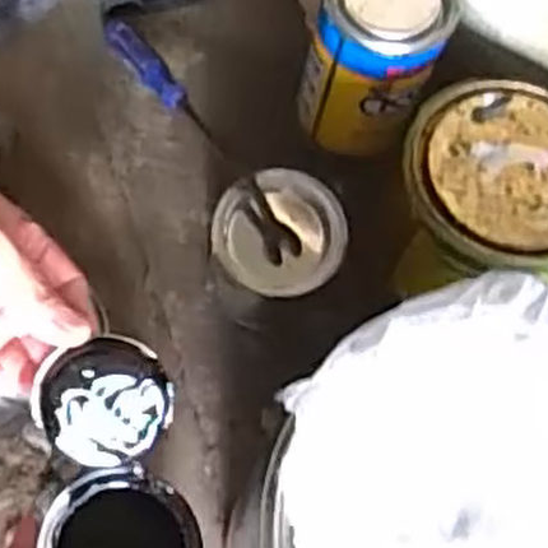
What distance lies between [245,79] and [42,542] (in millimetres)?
344

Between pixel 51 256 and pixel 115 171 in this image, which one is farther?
pixel 115 171

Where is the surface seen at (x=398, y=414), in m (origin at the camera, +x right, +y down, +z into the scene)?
(0.044, 0.050, 0.358)

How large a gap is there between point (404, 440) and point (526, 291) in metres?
0.075

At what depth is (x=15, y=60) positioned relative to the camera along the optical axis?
0.619 meters

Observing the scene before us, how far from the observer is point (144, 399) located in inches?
16.57

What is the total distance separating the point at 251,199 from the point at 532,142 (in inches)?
5.96

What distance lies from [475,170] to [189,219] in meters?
0.197

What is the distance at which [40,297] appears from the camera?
404 mm

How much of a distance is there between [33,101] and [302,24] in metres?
0.196

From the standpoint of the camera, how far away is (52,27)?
62.1cm

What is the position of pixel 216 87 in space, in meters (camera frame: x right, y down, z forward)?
(-0.040, -0.130, 0.645)

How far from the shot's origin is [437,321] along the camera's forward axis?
369mm

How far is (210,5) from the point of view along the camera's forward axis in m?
0.651

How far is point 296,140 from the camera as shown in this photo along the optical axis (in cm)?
64.0

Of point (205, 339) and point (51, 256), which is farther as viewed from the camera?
point (205, 339)

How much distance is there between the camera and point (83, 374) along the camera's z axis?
1.362 ft

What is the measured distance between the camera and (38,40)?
62.0cm

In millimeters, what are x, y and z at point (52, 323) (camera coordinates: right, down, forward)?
(-97, 21, 410)

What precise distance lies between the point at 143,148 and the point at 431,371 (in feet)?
1.017
